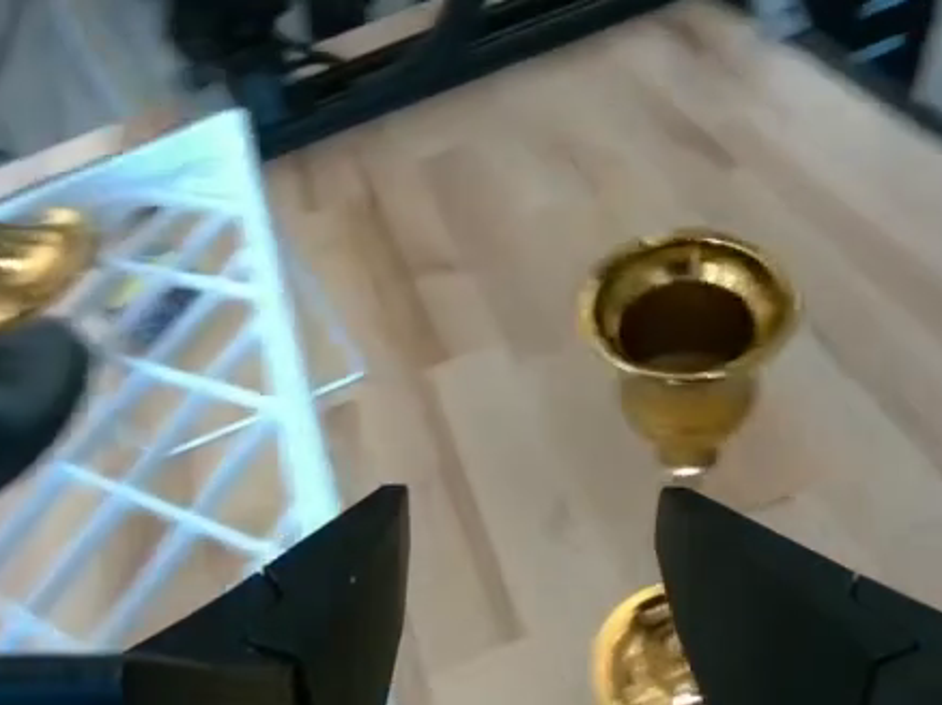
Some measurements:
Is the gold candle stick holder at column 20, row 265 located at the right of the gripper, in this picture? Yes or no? No
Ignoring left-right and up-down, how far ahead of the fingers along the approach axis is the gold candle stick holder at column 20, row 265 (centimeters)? ~14.3 cm
